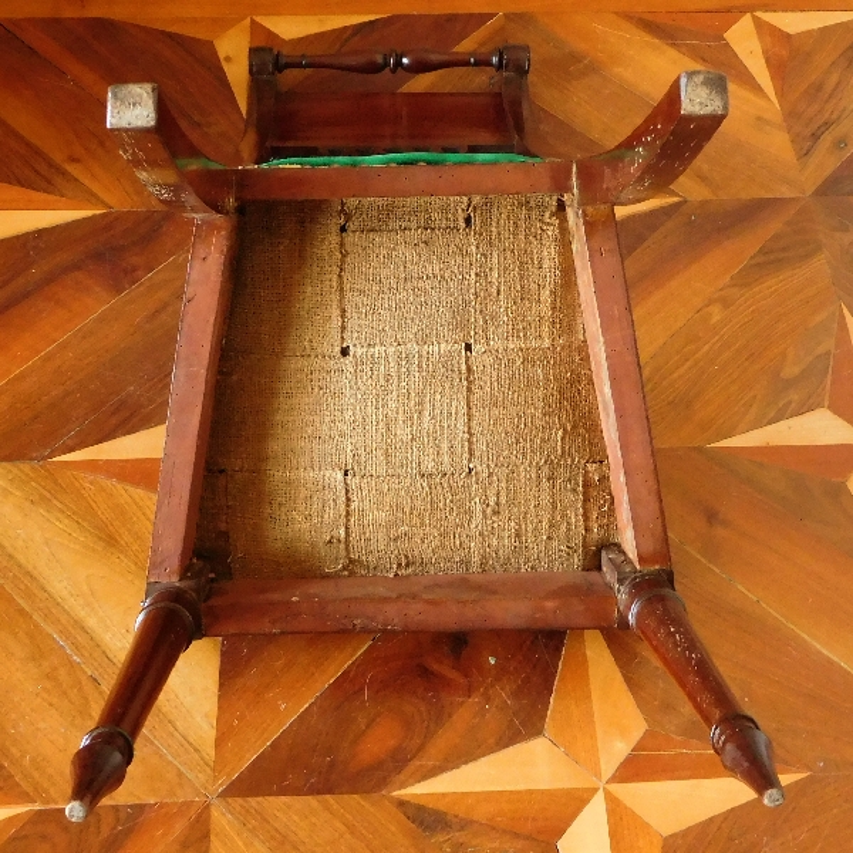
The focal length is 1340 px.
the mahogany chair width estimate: 50.5 centimetres
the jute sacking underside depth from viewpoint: 122.6 centimetres
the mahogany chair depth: 117.4 centimetres
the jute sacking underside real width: 37.1 centimetres
